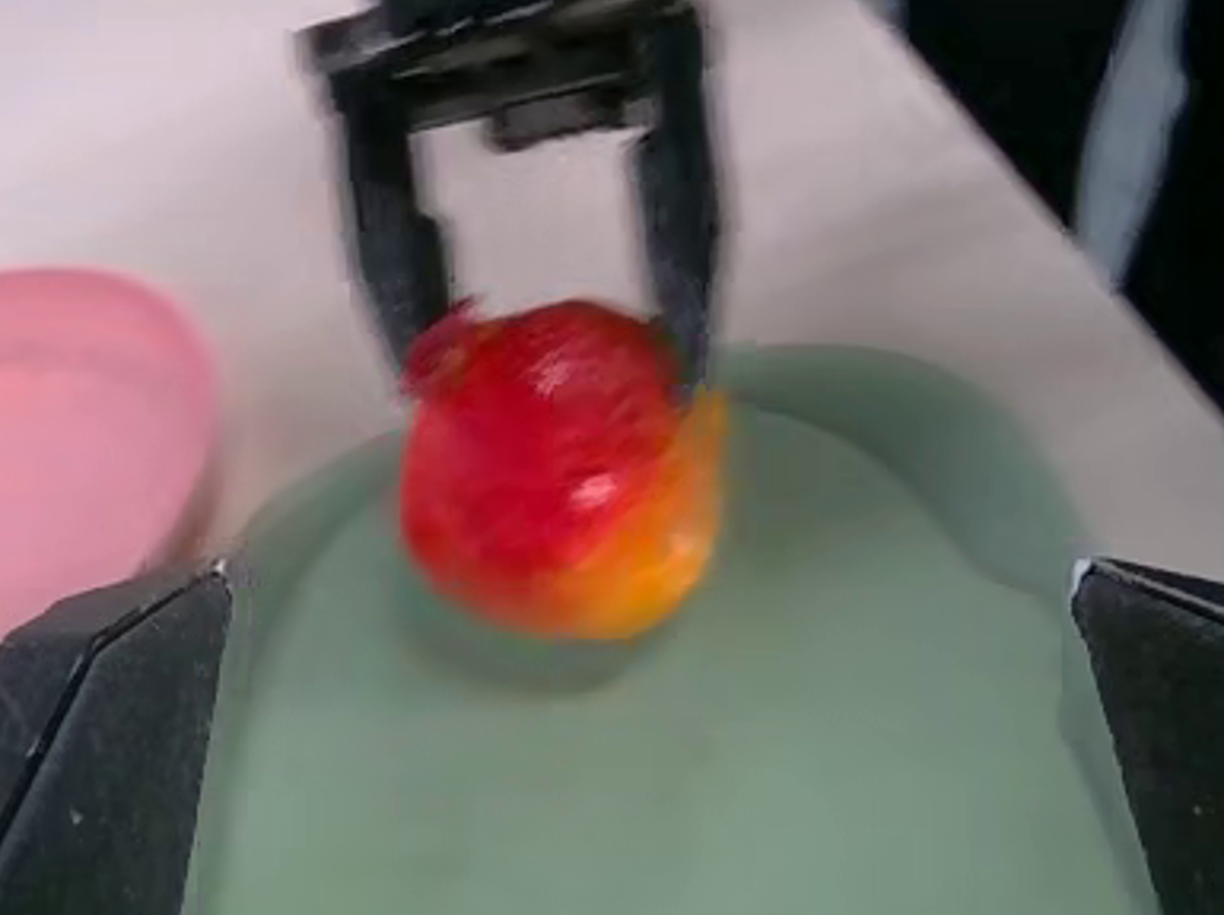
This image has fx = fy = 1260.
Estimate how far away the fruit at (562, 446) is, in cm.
26.0
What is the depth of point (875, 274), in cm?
34.7
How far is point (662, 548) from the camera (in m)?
0.252
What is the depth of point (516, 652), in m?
0.282
